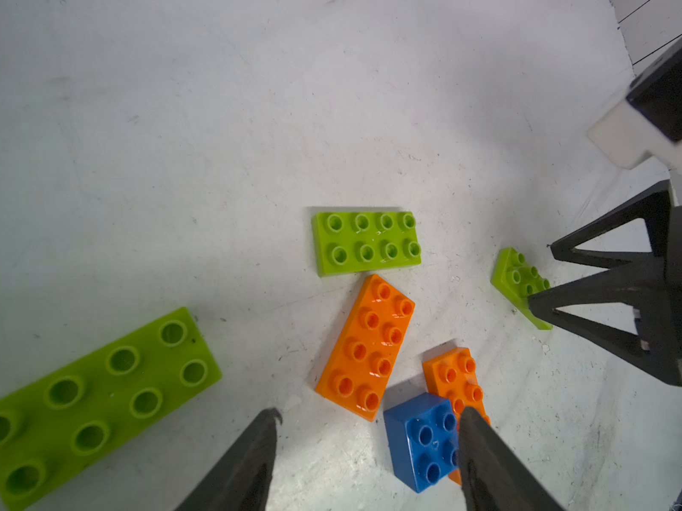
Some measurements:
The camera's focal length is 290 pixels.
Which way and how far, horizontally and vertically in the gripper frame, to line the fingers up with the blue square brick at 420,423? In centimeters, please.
Right 3.3 centimeters, down 4.3 centimeters.
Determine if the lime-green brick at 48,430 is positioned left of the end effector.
Yes.
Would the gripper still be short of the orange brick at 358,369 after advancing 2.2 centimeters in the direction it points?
Yes.
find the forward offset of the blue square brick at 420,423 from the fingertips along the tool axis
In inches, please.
1.1 inches.
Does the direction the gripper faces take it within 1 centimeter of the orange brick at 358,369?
No.
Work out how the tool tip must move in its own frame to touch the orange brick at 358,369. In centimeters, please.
Right 0.3 centimeters, down 2.3 centimeters, forward 4.0 centimeters.
